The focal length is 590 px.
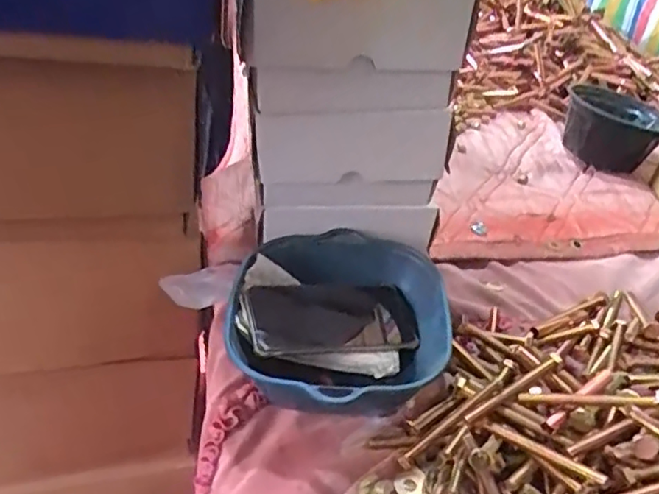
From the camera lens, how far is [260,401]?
0.512m

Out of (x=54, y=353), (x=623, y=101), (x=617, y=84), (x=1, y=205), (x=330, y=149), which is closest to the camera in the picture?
(x=1, y=205)

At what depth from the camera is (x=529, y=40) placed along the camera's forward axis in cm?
104.4

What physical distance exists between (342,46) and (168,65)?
132mm

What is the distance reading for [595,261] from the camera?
71.5cm

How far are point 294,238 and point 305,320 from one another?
0.366ft

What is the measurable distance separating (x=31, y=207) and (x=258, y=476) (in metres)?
0.278

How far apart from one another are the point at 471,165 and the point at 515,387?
1.446ft

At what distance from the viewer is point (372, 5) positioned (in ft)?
1.406

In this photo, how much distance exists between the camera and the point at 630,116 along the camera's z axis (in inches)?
34.64

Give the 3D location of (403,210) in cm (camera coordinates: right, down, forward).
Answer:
(7.4, -3.6, 58.2)

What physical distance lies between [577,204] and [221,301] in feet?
1.652

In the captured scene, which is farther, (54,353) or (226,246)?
(226,246)

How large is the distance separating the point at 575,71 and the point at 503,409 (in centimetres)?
74.9

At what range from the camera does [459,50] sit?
0.493m

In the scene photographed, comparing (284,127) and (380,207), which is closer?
(284,127)

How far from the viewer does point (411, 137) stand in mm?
525

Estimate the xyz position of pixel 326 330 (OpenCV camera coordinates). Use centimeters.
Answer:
(-0.3, 9.5, 67.2)

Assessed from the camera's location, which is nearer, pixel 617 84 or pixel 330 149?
pixel 330 149

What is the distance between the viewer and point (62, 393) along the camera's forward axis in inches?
24.25

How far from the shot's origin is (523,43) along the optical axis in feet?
3.437

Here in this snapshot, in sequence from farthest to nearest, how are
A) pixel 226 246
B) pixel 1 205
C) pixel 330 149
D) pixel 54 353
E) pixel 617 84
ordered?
pixel 617 84 > pixel 226 246 > pixel 54 353 > pixel 330 149 > pixel 1 205

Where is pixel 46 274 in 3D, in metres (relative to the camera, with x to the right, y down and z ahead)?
(-0.251, 0.024, 0.530)
